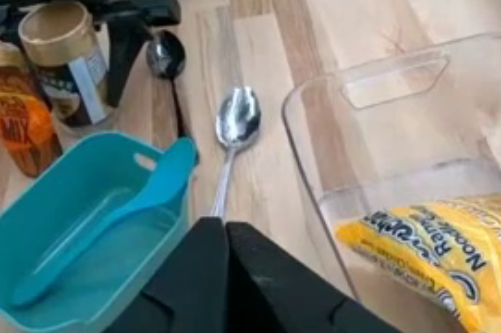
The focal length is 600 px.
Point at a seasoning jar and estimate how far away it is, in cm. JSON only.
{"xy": [56, 32], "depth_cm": 50.8}
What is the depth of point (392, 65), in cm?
53.8
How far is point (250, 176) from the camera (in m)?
0.482
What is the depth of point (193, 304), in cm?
7.1
